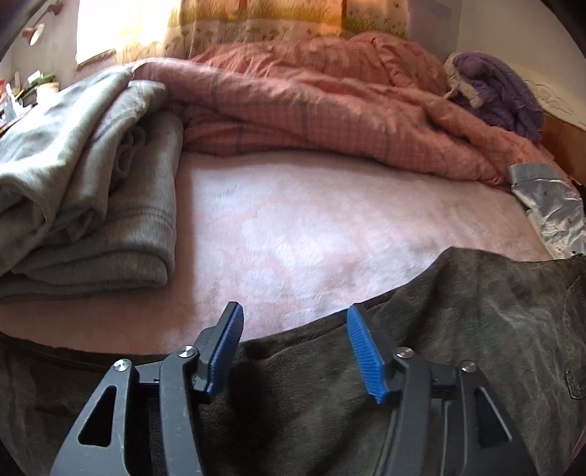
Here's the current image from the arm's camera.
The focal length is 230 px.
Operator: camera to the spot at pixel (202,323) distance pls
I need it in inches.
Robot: 5.0 inches
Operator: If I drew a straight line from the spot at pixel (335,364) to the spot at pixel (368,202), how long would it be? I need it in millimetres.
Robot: 176 millimetres
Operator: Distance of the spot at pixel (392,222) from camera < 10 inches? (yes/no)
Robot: yes
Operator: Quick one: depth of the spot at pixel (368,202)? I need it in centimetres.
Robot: 23.5 centimetres
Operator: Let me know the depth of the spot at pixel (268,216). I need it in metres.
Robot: 0.204 metres
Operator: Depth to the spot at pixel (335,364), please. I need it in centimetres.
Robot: 10.3 centimetres
